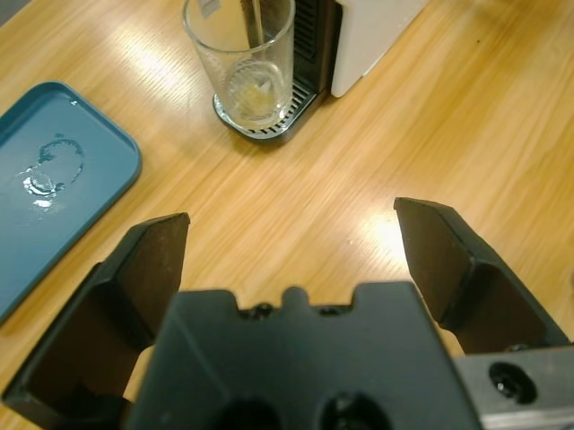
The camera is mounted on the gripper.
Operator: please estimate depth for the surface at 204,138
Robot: ~270mm.
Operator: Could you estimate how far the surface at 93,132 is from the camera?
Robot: ~271mm.
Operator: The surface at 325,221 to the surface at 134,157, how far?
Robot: ~197mm.
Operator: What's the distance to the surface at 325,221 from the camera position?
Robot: ~247mm.
